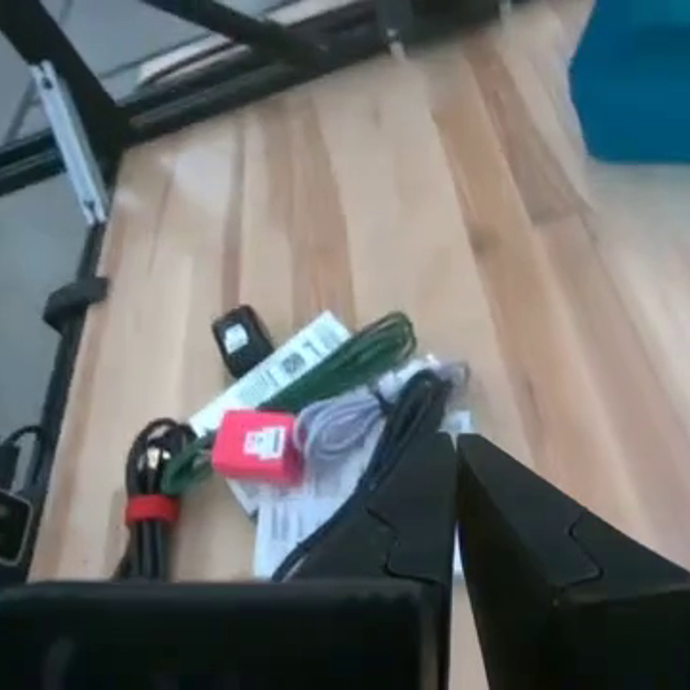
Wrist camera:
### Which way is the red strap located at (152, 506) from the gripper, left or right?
left

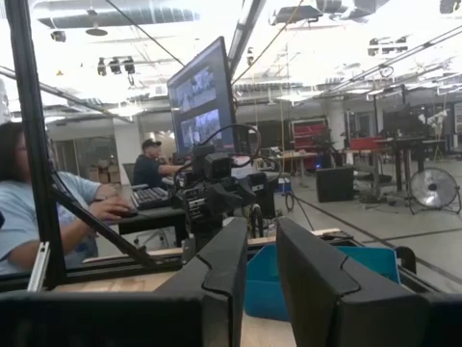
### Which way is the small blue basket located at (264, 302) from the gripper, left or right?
right

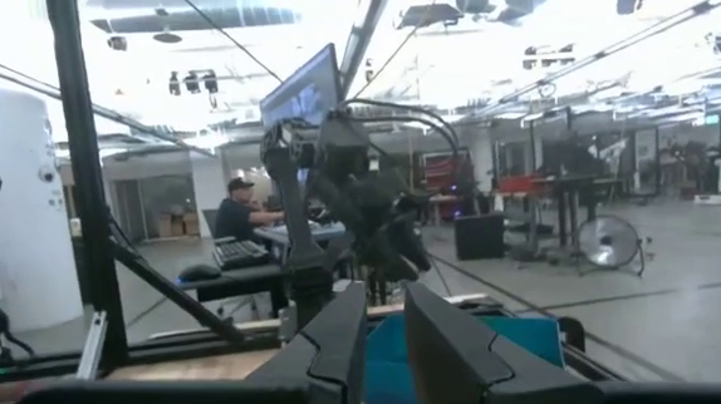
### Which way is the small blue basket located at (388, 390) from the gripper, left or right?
right

